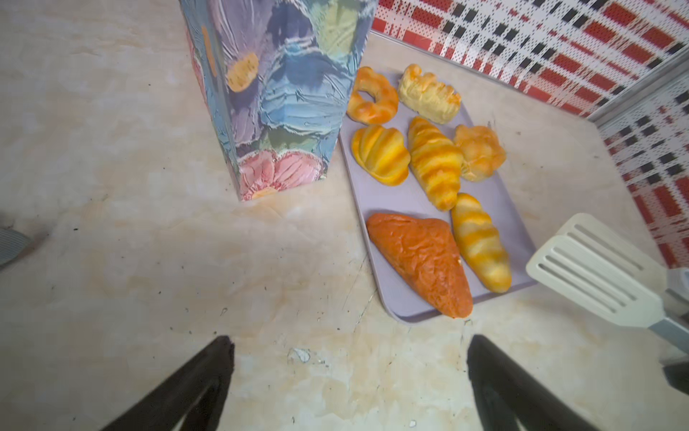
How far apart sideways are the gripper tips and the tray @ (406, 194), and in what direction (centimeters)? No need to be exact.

Just about 9 cm to the right.

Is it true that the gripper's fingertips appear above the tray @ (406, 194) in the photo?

No.

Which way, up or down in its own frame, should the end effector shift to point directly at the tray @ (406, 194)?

Shift down.

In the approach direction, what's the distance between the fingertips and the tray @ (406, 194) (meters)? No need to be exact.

Roughly 0.26 m ahead of the tips.

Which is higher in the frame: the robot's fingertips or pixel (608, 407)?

The robot's fingertips are higher in the frame.

